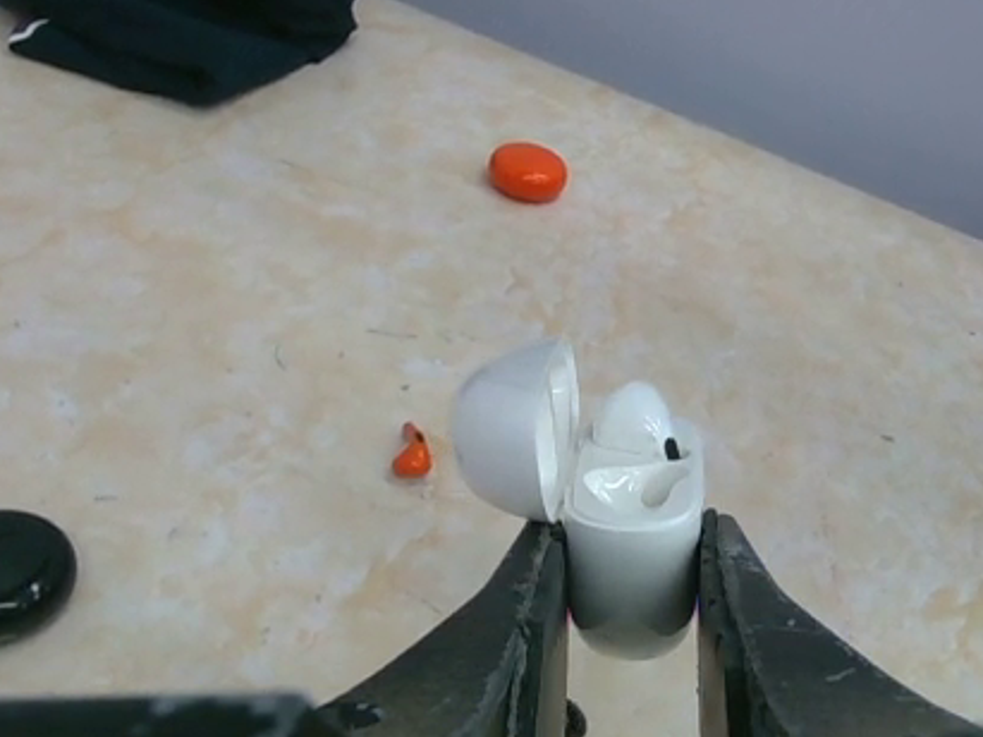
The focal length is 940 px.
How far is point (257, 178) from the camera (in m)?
0.53
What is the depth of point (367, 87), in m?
0.64
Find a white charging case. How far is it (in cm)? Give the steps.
Pixel: (627, 506)
Opposite edges: (505, 356), (693, 603)
Span in pixels = √((693 − 505)² + (603 − 356)²) = 310 px
Physical span ≈ 4.5 cm
Depth = focal length × physical span ÷ span in pixels = 940 × 4.5 ÷ 310 = 13.6 cm
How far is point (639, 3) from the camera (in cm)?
76.6
